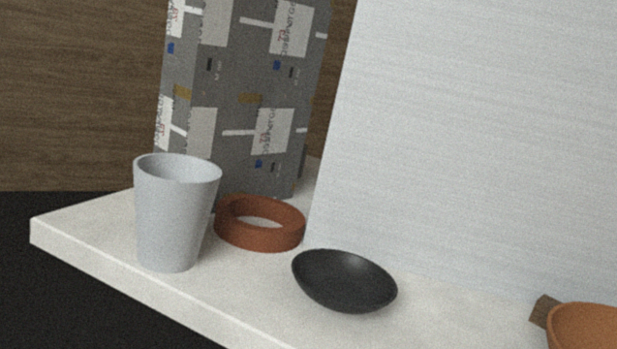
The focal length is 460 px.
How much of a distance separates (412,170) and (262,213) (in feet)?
0.62

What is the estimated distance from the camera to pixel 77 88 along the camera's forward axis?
2.50m

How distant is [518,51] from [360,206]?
0.680 ft

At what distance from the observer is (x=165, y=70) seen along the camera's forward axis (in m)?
0.48

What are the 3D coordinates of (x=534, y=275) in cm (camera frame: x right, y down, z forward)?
(23.2, 10.4, 48.3)

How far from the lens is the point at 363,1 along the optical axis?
0.44 metres

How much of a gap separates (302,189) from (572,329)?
381 mm

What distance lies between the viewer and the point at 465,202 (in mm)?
472

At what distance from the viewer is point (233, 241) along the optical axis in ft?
1.55

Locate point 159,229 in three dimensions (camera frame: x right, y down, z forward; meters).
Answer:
(-0.124, 0.046, 0.379)

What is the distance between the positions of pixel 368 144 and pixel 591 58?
21.0 centimetres

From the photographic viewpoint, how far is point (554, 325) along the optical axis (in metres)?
0.39

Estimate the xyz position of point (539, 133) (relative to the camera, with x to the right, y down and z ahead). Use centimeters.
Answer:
(21.8, -3.9, 44.4)

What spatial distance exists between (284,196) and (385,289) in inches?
9.32

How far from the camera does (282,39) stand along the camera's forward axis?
1.710ft

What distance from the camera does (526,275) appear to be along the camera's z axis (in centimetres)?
48.4

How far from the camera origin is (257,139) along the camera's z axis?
0.55 metres
